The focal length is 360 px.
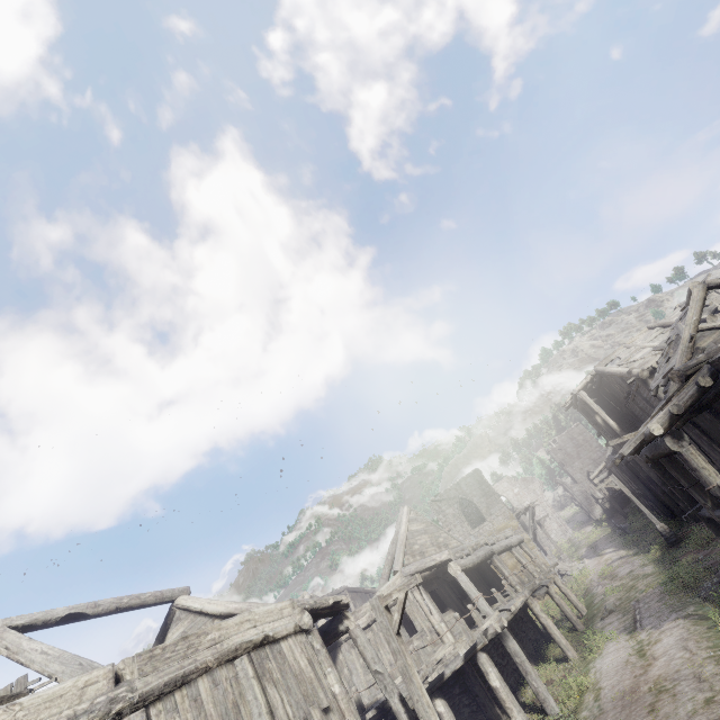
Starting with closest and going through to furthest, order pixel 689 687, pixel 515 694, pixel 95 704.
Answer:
1. pixel 95 704
2. pixel 689 687
3. pixel 515 694

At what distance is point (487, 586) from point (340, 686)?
1388 cm

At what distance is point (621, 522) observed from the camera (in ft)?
128

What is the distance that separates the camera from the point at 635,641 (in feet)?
40.4

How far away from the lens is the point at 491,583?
20891 mm

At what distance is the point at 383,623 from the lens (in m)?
8.85

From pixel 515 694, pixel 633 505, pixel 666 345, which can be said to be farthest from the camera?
pixel 633 505

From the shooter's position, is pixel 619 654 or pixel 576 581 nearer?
pixel 619 654

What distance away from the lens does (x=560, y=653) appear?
16875 millimetres

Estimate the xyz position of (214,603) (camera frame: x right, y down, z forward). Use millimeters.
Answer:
(-4625, 7733, 11430)

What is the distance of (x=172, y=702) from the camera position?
661 centimetres

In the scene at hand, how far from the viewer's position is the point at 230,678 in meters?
7.57

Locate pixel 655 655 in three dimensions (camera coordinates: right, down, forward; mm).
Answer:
(8600, 8600, 10484)

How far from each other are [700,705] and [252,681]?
30.3ft

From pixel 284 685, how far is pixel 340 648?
10.1 m

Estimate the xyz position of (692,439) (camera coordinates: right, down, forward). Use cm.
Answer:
(1385, 330, 1500)

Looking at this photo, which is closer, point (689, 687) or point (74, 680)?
point (74, 680)

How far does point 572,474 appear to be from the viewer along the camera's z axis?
169ft

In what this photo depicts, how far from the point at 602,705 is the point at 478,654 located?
3214 mm

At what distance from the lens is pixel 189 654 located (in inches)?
290

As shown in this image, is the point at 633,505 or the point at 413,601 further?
the point at 633,505

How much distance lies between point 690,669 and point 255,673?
10409mm

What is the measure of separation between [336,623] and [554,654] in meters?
13.4
